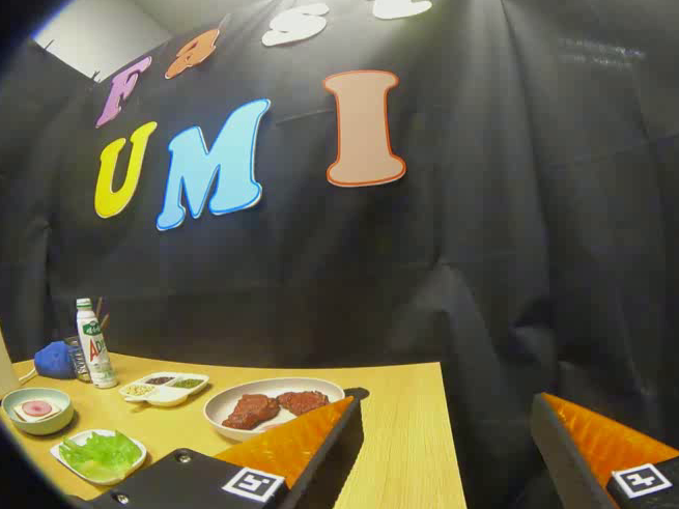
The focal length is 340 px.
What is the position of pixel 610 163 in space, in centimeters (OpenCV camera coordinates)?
(46.8, -20.4, 44.8)

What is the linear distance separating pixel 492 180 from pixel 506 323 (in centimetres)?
31.9

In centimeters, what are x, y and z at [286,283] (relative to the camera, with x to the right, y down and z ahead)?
(-11.0, 6.5, 68.6)

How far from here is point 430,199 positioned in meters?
0.630

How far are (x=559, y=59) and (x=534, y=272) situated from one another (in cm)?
50.5

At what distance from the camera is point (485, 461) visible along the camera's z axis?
537mm

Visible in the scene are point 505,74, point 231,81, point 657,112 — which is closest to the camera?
point 657,112

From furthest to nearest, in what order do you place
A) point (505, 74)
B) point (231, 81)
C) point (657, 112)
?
point (231, 81), point (505, 74), point (657, 112)

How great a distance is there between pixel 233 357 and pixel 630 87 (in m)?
1.041

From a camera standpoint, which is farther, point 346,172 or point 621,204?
point 346,172

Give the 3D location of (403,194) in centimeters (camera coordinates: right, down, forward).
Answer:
(11.9, -13.3, 63.7)

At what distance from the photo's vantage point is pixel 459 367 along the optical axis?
1.870 feet

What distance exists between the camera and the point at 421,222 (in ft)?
2.053

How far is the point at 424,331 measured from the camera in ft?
1.955

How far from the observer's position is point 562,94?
18.41 inches

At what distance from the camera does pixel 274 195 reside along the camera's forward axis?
70.5 centimetres

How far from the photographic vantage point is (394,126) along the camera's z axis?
0.649m

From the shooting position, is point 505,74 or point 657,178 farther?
point 505,74

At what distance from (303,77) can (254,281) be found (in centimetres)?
54.2

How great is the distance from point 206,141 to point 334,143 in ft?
1.161

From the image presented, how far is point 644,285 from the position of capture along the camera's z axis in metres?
0.444

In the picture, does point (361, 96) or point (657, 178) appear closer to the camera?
point (657, 178)

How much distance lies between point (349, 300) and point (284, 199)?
0.884ft
